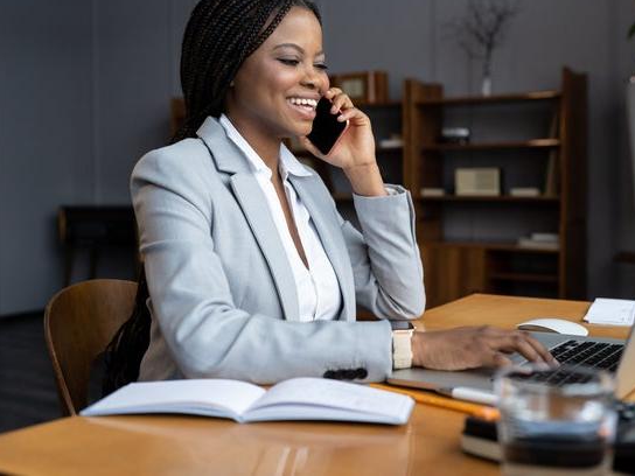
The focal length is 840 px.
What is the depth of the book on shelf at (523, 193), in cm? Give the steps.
Edge pixels: (508, 192), (541, 192)
Real size ≈ 20.2 cm
Apparent size = 541 - 508 = 33 px
Distance from the camera = focal length * real size / apparent size = 840 * 20.2 / 33 = 514.2 cm
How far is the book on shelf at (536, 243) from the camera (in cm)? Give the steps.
Edge pixels: (517, 243), (559, 244)
Real size ≈ 26.4 cm
Apparent size = sqrt((559 - 517)^2 + (244 - 243)^2) = 42 px
Distance from the camera = focal length * real size / apparent size = 840 * 26.4 / 42 = 528.0 cm
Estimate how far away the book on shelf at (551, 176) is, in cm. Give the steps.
Edge pixels: (552, 150), (550, 197)
Real size ≈ 28.8 cm
Apparent size = sqrt((552 - 550)^2 + (197 - 150)^2) = 47 px
Distance from the camera = focal length * real size / apparent size = 840 * 28.8 / 47 = 514.7 cm
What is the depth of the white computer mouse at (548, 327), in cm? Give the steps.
Edge pixels: (517, 325), (588, 332)
Real size ≈ 13.8 cm
Apparent size = sqrt((588 - 517)^2 + (332 - 325)^2) = 71 px
Distance from the camera = focal length * real size / apparent size = 840 * 13.8 / 71 = 163.3 cm
